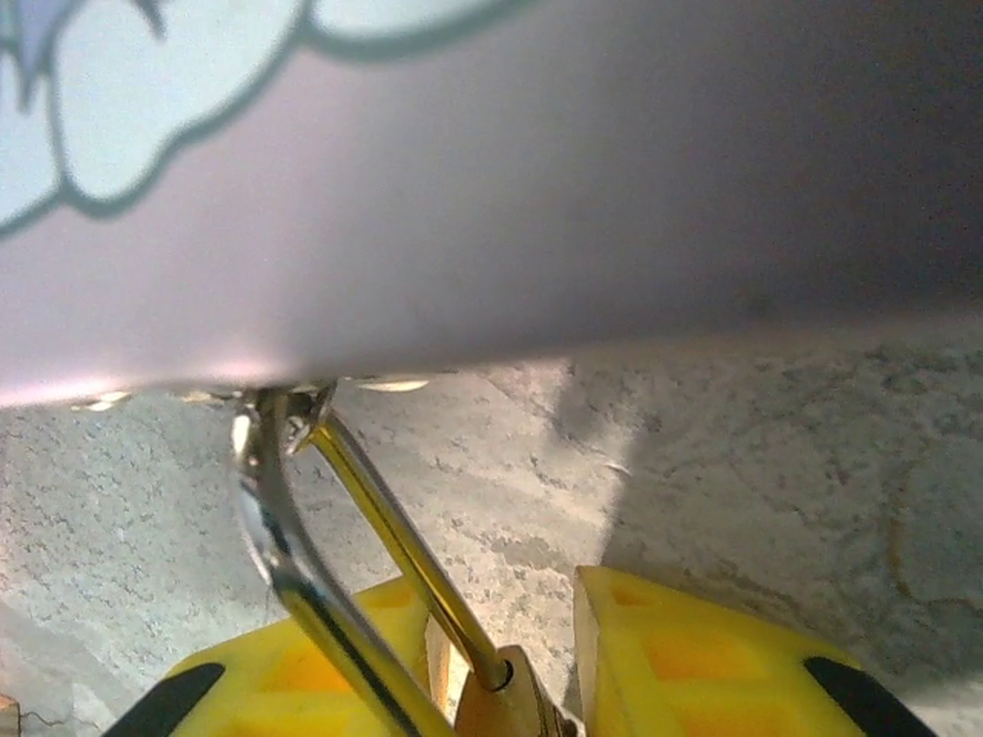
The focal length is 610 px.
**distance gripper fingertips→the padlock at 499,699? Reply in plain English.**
Straight-line range from the fingertips to the padlock at 499,699: 1.5 cm.

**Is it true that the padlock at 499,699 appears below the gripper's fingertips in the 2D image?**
Yes.

